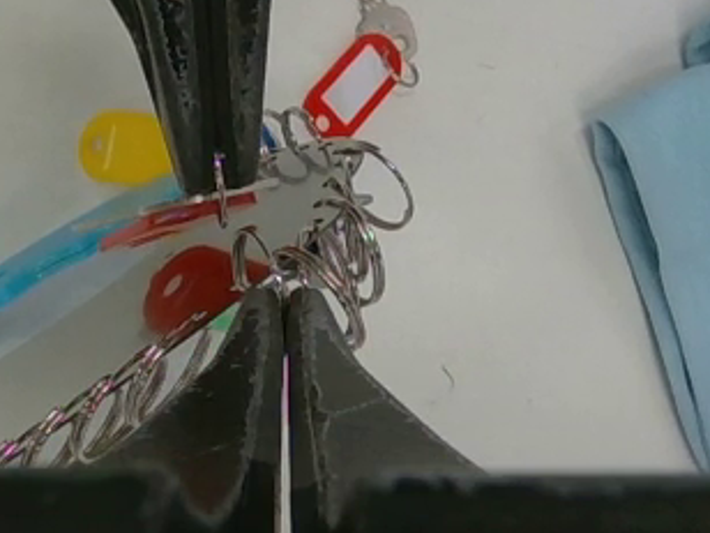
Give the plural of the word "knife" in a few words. The plural is "knives".
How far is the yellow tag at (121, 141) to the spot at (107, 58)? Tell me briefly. A string stretched from the yellow tag at (121, 141) to the spot at (107, 58) would measure 2.6cm.
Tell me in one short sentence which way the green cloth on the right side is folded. The cloth on the right is light blue, not green, and its folded edge faces left.
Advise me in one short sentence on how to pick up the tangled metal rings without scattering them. Grip one ring firmly and lift slowly so the linked rings follow without snagging.
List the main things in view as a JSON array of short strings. ["dark gripper jaws", "metal rings", "red tag with white label", "key", "yellow tag", "round red object", "blue translucent object", "light blue cloth"]
